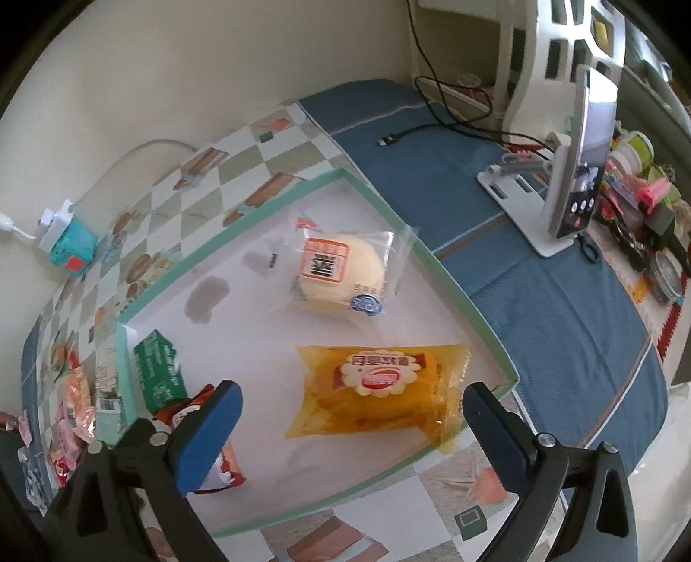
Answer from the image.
Hey, which is nearer the camera, the surface at x=236, y=266 or the shallow green-rimmed white tray located at x=471, y=311?
the shallow green-rimmed white tray located at x=471, y=311
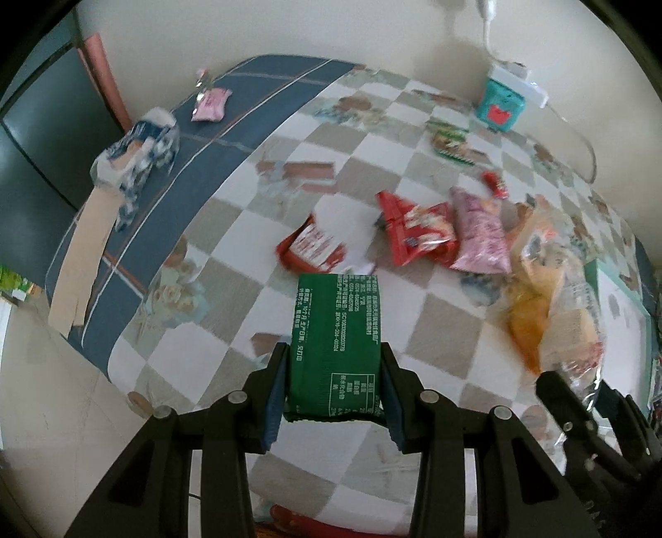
Hey, which is nearer the camera, the small pink packet located at x=211, y=104 or the blue-and-white wrapper located at x=139, y=151?
the blue-and-white wrapper
